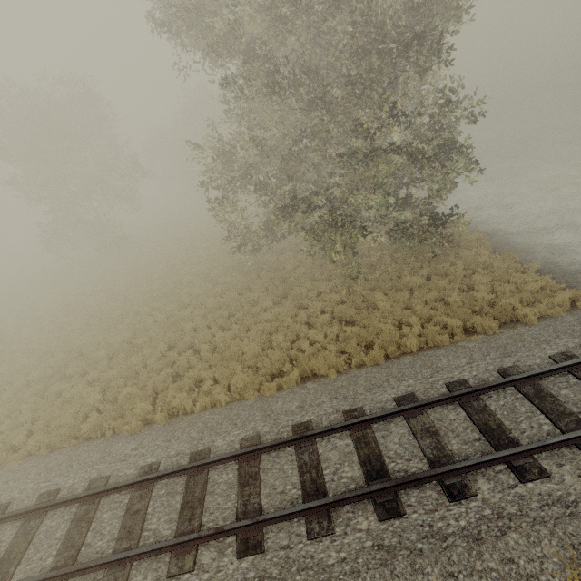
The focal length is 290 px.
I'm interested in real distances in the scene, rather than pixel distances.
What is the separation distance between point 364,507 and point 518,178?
26732 mm

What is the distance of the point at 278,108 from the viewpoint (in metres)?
15.5

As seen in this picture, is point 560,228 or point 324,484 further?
point 560,228

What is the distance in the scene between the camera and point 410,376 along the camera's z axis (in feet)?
27.4

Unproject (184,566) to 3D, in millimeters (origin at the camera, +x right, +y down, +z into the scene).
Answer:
(-2042, 5320, 5609)

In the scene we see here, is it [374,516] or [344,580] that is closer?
[344,580]

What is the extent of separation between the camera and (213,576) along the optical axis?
5.41 metres

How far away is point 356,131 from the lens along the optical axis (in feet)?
30.0

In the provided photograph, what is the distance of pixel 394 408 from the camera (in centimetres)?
720

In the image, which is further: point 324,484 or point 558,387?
point 558,387

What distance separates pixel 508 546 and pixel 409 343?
5251 millimetres

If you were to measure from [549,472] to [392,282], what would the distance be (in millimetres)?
8506

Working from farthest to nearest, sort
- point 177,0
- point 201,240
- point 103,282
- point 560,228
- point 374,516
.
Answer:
point 201,240 > point 103,282 > point 560,228 > point 177,0 > point 374,516

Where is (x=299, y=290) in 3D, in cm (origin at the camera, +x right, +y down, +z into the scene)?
(43, 2, 1459)

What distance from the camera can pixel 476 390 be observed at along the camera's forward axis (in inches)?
280

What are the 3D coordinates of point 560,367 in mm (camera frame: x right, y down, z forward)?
(6573, 1867, 7070)

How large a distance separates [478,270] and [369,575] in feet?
38.2

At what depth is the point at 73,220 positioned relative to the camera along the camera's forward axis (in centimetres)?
2583

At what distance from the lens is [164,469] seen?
7.53 metres

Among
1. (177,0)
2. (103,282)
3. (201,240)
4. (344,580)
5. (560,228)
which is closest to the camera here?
(344,580)

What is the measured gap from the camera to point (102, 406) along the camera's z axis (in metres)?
10.9
